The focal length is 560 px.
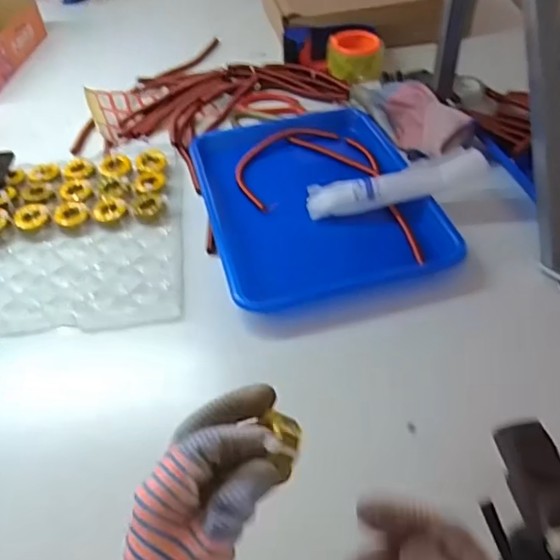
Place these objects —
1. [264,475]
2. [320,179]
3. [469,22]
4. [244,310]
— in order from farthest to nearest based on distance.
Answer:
1. [469,22]
2. [320,179]
3. [244,310]
4. [264,475]

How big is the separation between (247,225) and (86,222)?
192 mm

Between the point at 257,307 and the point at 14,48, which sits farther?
the point at 14,48

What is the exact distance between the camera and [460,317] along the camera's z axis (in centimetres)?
57.1

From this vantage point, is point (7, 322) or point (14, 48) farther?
point (14, 48)

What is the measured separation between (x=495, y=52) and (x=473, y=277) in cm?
51.8

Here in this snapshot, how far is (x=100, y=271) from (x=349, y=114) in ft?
1.291

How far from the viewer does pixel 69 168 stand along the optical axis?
28.70 inches

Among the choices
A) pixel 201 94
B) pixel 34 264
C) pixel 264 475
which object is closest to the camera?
pixel 264 475

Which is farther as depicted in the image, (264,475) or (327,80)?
(327,80)

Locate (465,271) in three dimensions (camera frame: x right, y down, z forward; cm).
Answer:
(19.0, -0.8, 57.8)

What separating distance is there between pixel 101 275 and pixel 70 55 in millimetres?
607

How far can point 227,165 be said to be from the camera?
2.387ft

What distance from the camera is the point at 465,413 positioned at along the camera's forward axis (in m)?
0.578

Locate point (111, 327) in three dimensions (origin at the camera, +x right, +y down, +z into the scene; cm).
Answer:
(-17.0, 4.7, 56.9)

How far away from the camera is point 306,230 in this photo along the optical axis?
645 millimetres

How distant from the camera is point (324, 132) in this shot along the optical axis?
753mm

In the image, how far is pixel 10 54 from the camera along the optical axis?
949 millimetres

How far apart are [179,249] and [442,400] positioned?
32.7 cm

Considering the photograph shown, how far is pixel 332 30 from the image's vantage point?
0.882 metres

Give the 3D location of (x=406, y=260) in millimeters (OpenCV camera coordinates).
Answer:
(133, -21, 594)

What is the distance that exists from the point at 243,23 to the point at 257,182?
0.556 m

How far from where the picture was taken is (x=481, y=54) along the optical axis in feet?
3.041
